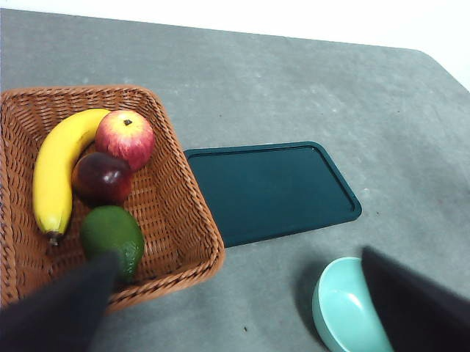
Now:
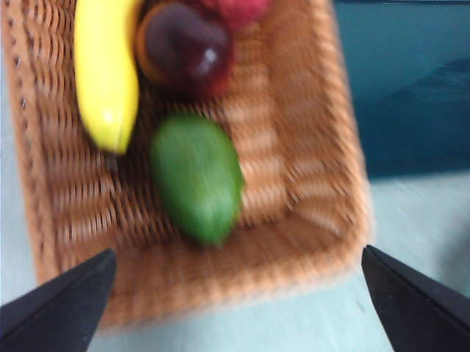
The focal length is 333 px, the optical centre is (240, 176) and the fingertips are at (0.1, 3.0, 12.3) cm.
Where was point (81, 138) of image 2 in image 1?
[32, 233]
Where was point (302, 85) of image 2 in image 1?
[174, 187]
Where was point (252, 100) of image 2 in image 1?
[147, 206]
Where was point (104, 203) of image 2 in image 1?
[45, 277]
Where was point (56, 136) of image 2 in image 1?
[19, 227]
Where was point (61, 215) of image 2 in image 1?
[19, 270]
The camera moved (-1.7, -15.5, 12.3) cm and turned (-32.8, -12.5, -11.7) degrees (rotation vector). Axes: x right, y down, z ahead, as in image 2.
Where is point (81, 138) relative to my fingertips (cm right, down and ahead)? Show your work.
Match in image 1: (32, 233)
Lens distortion: small
With the camera's turn undone = (32, 233) rotated by (32.8, 12.5, 11.7) degrees = (121, 1)
Disparity in y = 1 − 138 = -137 px
Pixels from centre = 1 − 176 = -175 px
Depth = (focal length × move down − pixels from centre × move ahead) ÷ disparity = (333 × (-15.5) − (-175) × 12.3) ÷ (-137) = (-5161.5 − (-2152.5)) ÷ (-137) = -3009 ÷ (-137) = 22.0 cm
Right of the camera = (x − centre x) × depth ÷ focal length = (81 − 240) × 22.0 ÷ 333 = -10.5 cm
Down from the camera = (y − centre y) × depth ÷ focal length = (138 − 176) × 22.0 ÷ 333 = -2.5 cm
From the fingertips = (right, down, depth) − fingertips = (-10.5, -2.5, 22.0) − (0.1, 3.0, 12.3) = (-10.6, -5.5, 9.7) cm
Would the fingertips close on that exact spot? no
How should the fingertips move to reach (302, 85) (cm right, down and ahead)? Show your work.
Match in image 1: (174, 187)
Lens distortion: small
With the camera's turn undone = (174, 187) rotated by (32.8, 12.5, 11.7) degrees = (265, -29)
Disparity in y = -29 − 85 = -114 px
Pixels from centre = -29 − 176 = -205 px
Depth = (focal length × move down − pixels from centre × move ahead) ÷ disparity = (333 × (-15.5) − (-205) × 12.3) ÷ (-114) = (-5161.5 − (-2521.5)) ÷ (-114) = -2640 ÷ (-114) = 23.2 cm
Right of the camera = (x − centre x) × depth ÷ focal length = (302 − 240) × 23.2 ÷ 333 = 4.3 cm
Down from the camera = (y − centre y) × depth ÷ focal length = (85 − 176) × 23.2 ÷ 333 = -6.3 cm
From the fingertips = (right, down, depth) − fingertips = (4.3, -6.3, 23.2) − (0.1, 3.0, 12.3) = (4.2, -9.3, 10.9) cm
Would the fingertips close on that exact spot? no
